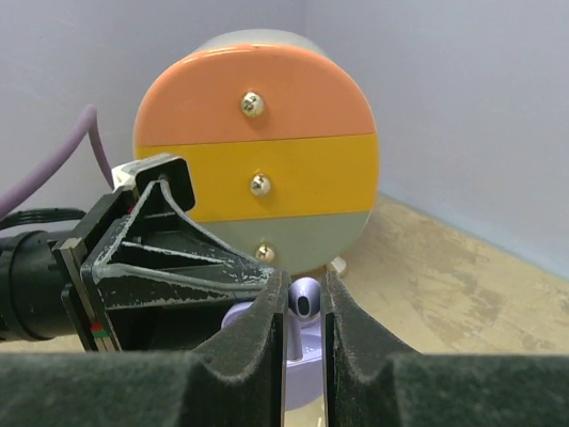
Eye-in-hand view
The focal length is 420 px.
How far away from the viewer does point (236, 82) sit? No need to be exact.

36 centimetres

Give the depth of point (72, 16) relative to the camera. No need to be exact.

53 centimetres

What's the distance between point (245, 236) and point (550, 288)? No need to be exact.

34 centimetres

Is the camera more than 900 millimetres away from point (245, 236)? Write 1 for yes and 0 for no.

0

